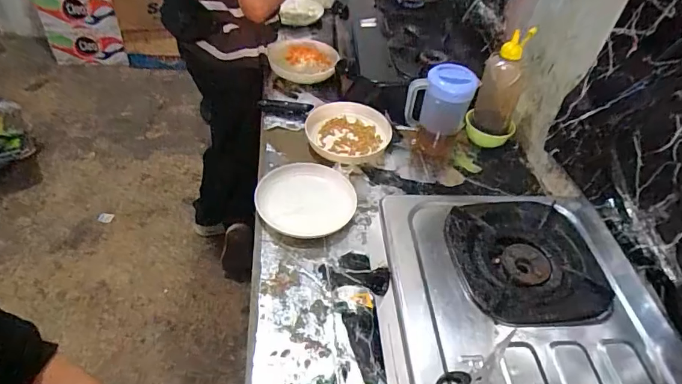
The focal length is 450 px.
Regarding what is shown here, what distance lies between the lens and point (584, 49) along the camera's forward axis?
83.2cm

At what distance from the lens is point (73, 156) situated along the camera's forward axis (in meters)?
1.79

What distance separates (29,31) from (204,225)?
1349mm

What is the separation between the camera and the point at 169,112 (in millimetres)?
2116

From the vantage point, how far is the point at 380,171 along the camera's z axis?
952 mm

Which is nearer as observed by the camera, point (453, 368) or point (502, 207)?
point (453, 368)

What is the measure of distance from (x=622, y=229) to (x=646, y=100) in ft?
0.68

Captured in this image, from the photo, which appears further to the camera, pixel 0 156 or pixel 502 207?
pixel 0 156

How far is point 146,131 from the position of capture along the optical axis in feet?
6.33

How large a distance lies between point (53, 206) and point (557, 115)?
1.70 meters

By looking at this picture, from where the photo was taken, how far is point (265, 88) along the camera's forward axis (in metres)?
1.10

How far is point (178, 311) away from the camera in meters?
1.49

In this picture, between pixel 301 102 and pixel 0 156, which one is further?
pixel 0 156

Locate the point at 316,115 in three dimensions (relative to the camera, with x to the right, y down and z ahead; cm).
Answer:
(-5.7, -17.5, 104.0)

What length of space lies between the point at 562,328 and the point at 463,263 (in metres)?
0.15

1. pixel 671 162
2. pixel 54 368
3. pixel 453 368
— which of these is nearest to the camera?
pixel 54 368

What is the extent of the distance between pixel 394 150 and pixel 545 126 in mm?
320

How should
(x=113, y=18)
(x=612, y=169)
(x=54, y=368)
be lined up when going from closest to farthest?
(x=54, y=368) < (x=612, y=169) < (x=113, y=18)

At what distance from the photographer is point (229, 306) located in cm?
152.3

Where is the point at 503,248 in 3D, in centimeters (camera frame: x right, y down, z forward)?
(25.3, 8.8, 70.5)

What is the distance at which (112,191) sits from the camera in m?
1.72

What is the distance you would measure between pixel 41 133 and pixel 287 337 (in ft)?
5.35

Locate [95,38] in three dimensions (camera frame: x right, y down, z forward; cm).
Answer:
(-111.5, -69.7, 205.7)
